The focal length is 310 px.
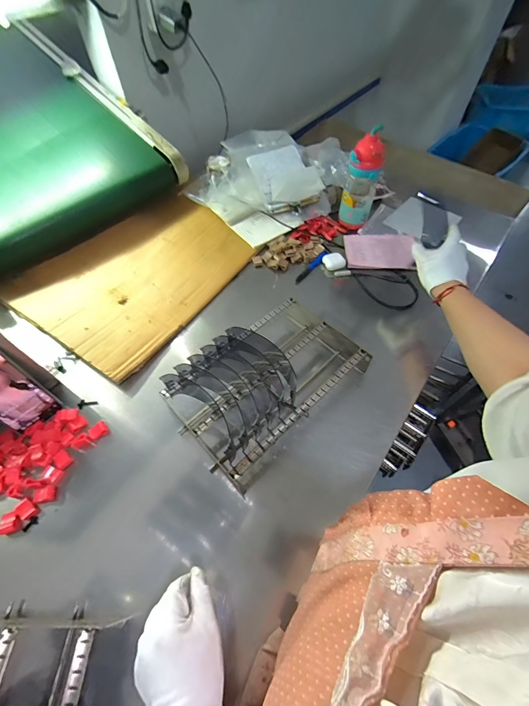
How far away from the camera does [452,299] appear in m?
0.53

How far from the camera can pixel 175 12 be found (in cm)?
77.4

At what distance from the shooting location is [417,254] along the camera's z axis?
0.58 metres

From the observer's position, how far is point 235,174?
0.82m

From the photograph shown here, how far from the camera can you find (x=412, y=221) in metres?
0.83

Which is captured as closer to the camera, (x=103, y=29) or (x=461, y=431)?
(x=103, y=29)

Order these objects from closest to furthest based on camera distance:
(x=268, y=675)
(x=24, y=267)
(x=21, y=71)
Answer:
(x=268, y=675) → (x=24, y=267) → (x=21, y=71)

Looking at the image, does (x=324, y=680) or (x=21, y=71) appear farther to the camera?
(x=21, y=71)

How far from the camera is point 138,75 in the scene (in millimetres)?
867

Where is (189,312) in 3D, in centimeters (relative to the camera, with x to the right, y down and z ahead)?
(-16.0, -8.7, 66.5)

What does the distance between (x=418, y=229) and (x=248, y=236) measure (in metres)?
0.44

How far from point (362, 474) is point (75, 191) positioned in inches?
32.96

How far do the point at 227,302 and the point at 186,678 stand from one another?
23.45 inches

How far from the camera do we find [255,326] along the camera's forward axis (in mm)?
584

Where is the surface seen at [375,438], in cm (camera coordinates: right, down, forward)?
(18.7, 14.4, 52.6)

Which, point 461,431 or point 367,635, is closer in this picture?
point 367,635

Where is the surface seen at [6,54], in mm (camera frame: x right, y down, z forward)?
(-688, -795, 829)

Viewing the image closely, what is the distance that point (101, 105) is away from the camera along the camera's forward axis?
81.0 centimetres

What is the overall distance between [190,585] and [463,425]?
1262 millimetres

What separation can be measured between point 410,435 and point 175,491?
0.91m

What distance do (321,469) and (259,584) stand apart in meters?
0.75

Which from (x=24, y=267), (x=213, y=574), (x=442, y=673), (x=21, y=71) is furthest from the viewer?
(x=21, y=71)

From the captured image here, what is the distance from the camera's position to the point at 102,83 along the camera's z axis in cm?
86.6
